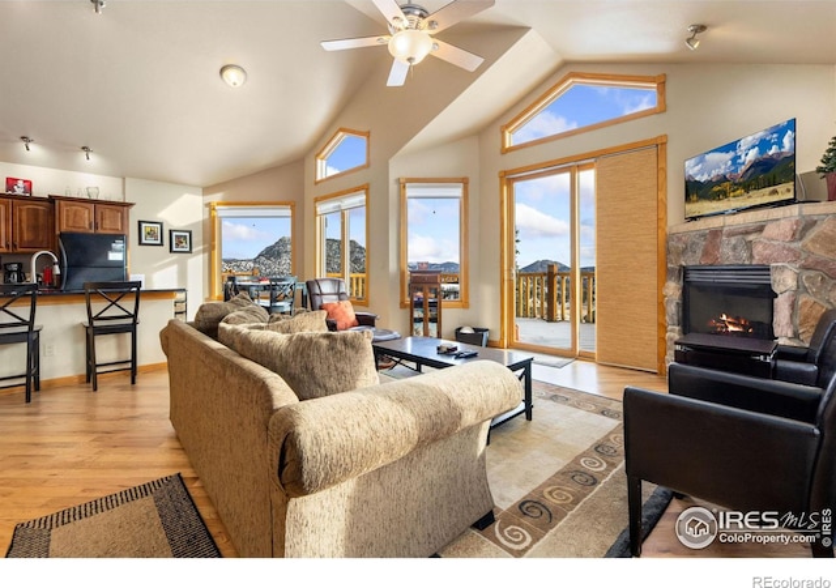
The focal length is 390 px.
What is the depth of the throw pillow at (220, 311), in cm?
205.7
